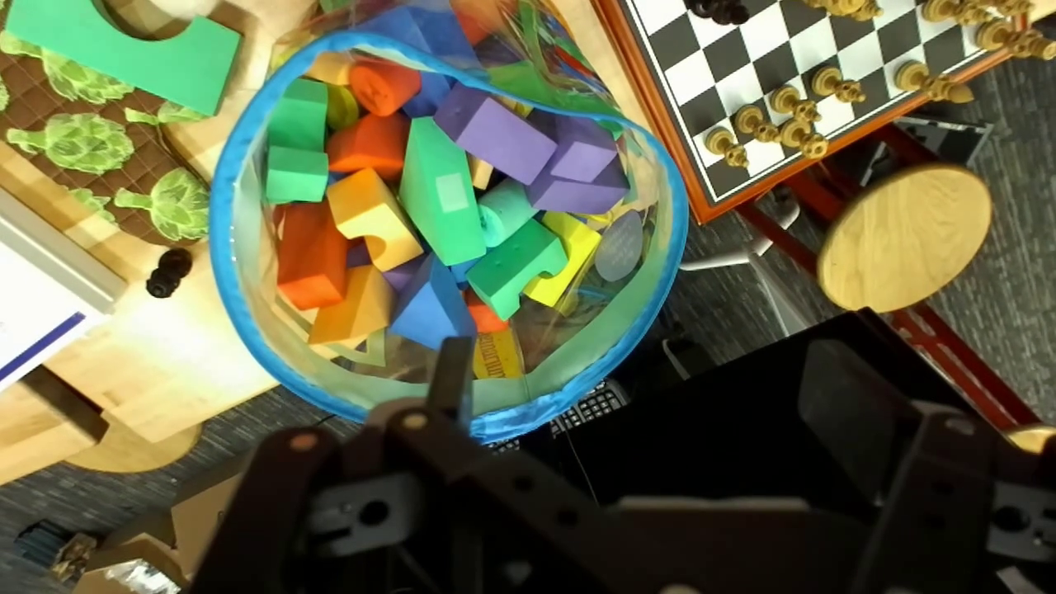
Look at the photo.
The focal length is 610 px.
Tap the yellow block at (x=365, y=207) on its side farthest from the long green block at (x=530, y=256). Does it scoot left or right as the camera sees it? right
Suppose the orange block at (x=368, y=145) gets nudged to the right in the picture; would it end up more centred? yes
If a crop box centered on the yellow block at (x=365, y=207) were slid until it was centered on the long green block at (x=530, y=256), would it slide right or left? right
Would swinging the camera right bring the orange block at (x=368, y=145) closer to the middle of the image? no
